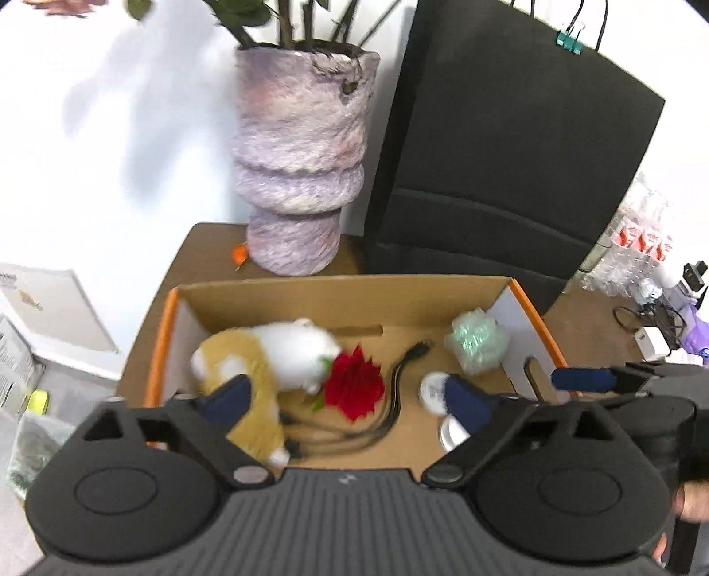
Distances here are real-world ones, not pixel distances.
dist the spot at pixel (270, 414) to the spot at pixel (382, 168) ... 243 mm
the spot at pixel (130, 168) camera depth ... 368 mm
3D distance between the spot at pixel (203, 39) and the spot at pixel (434, 128) ... 274 mm
